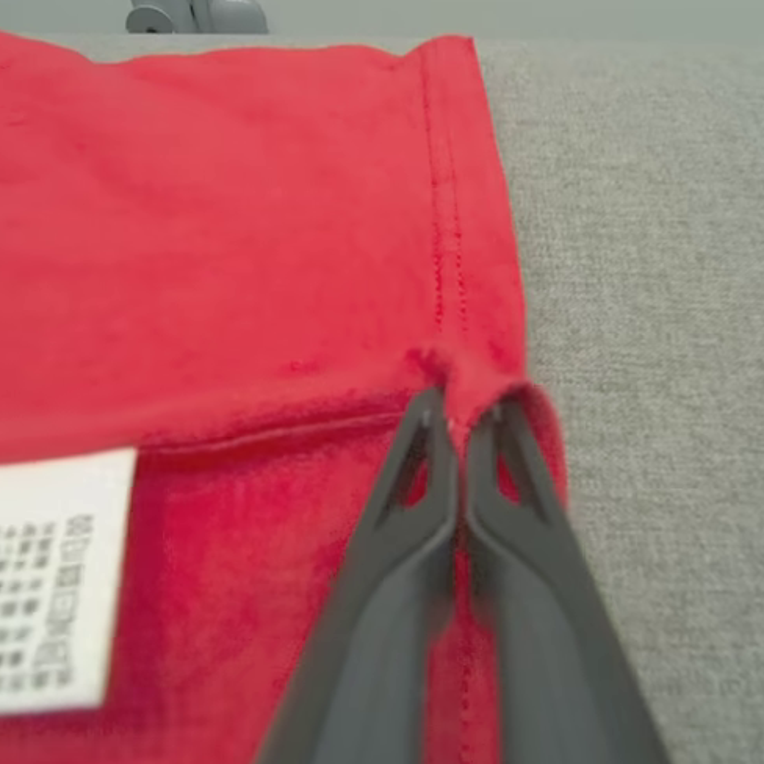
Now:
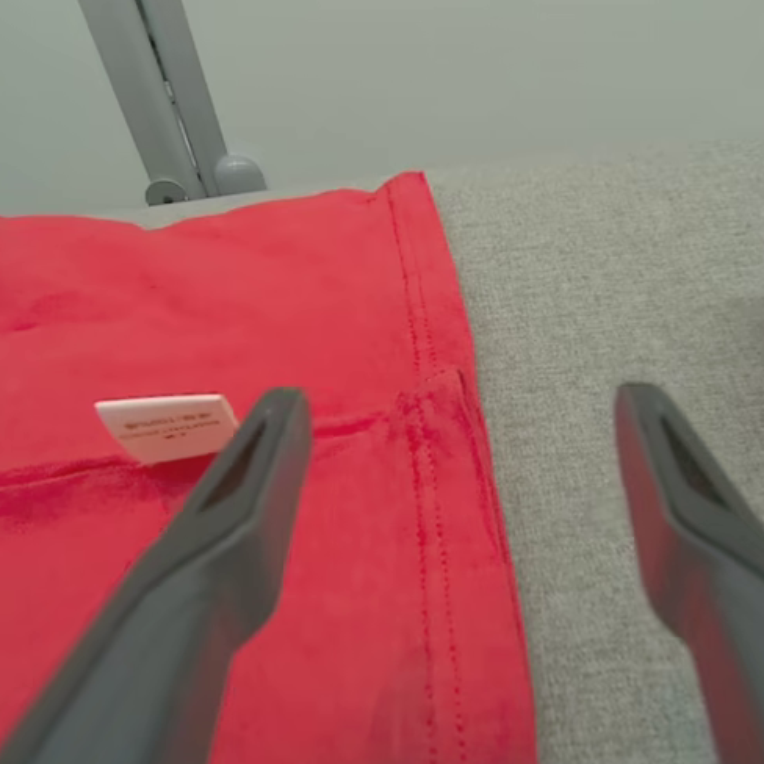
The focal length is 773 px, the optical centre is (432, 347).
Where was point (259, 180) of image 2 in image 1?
[260, 23]
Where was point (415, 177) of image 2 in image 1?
[460, 44]
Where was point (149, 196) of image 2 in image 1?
[130, 24]
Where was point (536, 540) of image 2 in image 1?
hidden
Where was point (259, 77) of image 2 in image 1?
out of view
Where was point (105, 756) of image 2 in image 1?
on the gripper
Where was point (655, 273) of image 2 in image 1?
out of view
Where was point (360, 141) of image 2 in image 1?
out of view
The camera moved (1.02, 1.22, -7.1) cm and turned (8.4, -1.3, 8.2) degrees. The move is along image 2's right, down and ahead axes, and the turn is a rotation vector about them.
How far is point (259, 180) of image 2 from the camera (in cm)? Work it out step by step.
Match in image 1: (260, 23)
Lens distortion: small
Corrected for the turn = (260, 23) rotated by (-8.4, 1.3, -8.2) degrees = (251, 175)
Parallax in x = 251 - 259 = -8 px, too small to triangulate
Depth by eye: about 67.9 cm
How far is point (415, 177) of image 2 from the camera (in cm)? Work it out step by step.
Match in image 1: (460, 44)
Lens distortion: small
Corrected for the turn = (460, 44) rotated by (-8.4, 1.3, -8.2) degrees = (442, 166)
Parallax in x = 442 - 415 = 27 px
Pixels from centre = 442 - 432 = 10 px
Depth = (focal length * move right - pixels from centre * move ahead) / parallax = (773 * 1.02 - 10 * (-7.1)) / 27 = (788.46 - (-71)) / 27 = 859.46 / 27 = 31.8 cm
